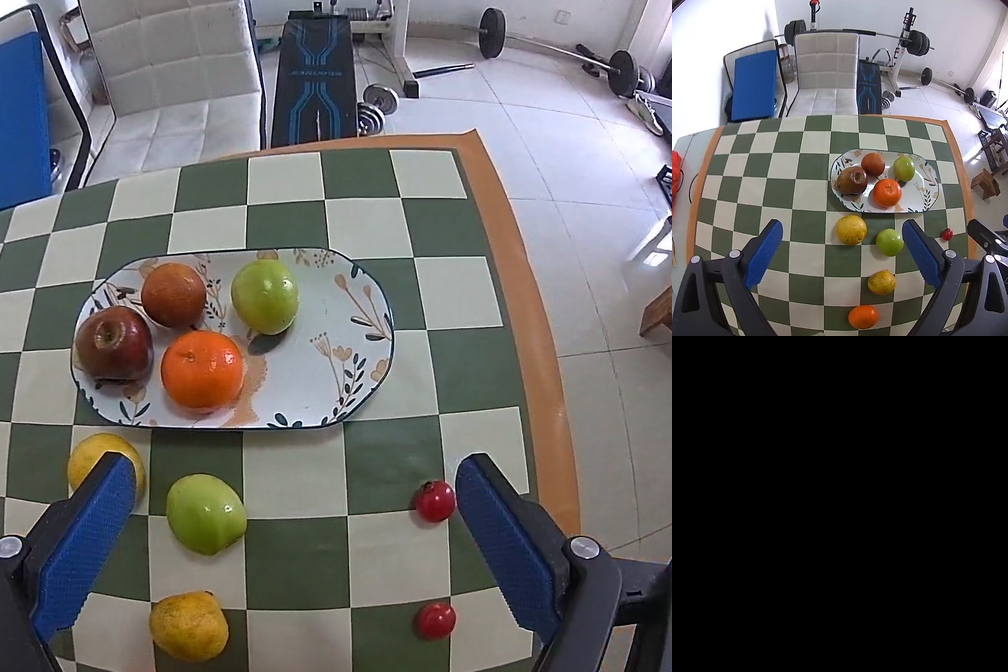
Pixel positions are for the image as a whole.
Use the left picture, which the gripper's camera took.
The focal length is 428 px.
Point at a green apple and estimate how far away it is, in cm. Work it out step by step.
Pixel: (266, 296)
Edges: (244, 265), (288, 327)
Size in pixels = sqrt((288 - 244)^2 + (327 - 265)^2) = 76 px
Actual size ≈ 5.9 cm
Depth = focal length * actual size / size in pixels = 428 * 5.9 / 76 = 33.2 cm
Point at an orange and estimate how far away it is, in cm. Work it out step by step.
Pixel: (202, 369)
Edges: (161, 371), (245, 371)
Size in pixels = 245 - 161 = 84 px
Actual size ≈ 6.2 cm
Depth = focal length * actual size / size in pixels = 428 * 6.2 / 84 = 31.6 cm
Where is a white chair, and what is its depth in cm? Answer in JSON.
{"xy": [172, 56], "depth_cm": 82.5}
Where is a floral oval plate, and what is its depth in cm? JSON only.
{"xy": [338, 354], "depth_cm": 34.2}
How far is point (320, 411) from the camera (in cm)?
31.4
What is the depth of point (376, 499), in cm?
30.5
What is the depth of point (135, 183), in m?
0.444
